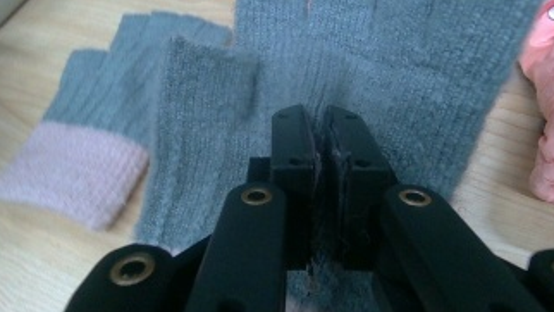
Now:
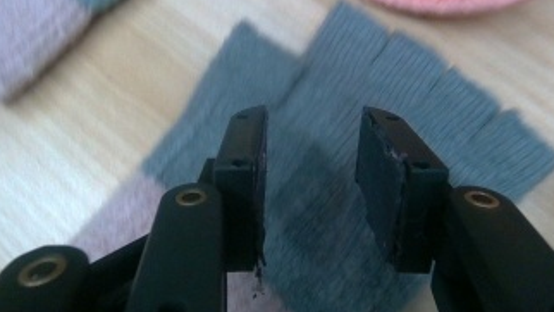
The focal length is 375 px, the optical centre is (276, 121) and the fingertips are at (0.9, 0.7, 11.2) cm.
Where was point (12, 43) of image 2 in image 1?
[107, 185]
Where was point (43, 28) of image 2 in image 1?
[124, 169]
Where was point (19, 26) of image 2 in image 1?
[109, 173]
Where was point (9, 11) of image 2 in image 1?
[99, 164]
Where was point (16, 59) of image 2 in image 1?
[112, 195]
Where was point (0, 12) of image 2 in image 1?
[94, 167]
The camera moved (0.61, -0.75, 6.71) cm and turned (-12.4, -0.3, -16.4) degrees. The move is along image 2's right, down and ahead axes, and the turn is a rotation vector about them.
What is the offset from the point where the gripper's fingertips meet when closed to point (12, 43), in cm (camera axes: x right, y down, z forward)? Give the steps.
Same point in image 1: (107, 185)
Lens distortion: small
With the camera's turn undone = (107, 185) rotated by (12.4, 0.3, 16.4) degrees = (110, 54)
Shift in x = 110 - 12 = 98 px
Pixels from centre = 110 - 276 = -166 px
Depth = (focal length * move right - pixels from centre * move ahead) / shift = (375 * 0.61 - (-166) * 6.71) / 98 = (228.75 - (-1113.86)) / 98 = 1342.61 / 98 = 13.7 cm
Right of the camera = (x - centre x) * depth / focal length = (12 - 276) * 13.7 / 375 = -9.6 cm
Down from the camera = (y - centre y) * depth / focal length = (43 - 121) * 13.7 / 375 = -2.8 cm
Offset = (right, down, depth) - fingertips = (-9.6, -2.8, 13.7) - (0.9, 0.7, 11.2) = (-10.5, -3.5, 2.5) cm
Between the fingers? no
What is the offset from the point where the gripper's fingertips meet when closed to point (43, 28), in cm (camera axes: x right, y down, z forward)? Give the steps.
Same point in image 1: (124, 169)
Lens distortion: small
With the camera's turn undone = (124, 169) rotated by (12.4, 0.3, 16.4) degrees = (129, 44)
Shift in x = 129 - 43 = 86 px
Pixels from centre = 129 - 276 = -147 px
Depth = (focal length * move right - pixels from centre * move ahead) / shift = (375 * 0.61 - (-147) * 6.71) / 86 = (228.75 - (-986.37)) / 86 = 1215.12 / 86 = 14.1 cm
Right of the camera = (x - centre x) * depth / focal length = (43 - 276) * 14.1 / 375 = -8.8 cm
Down from the camera = (y - centre y) * depth / focal length = (28 - 121) * 14.1 / 375 = -3.5 cm
Offset = (right, down, depth) - fingertips = (-8.8, -3.5, 14.1) - (0.9, 0.7, 11.2) = (-9.7, -4.2, 2.9) cm
Between the fingers? no
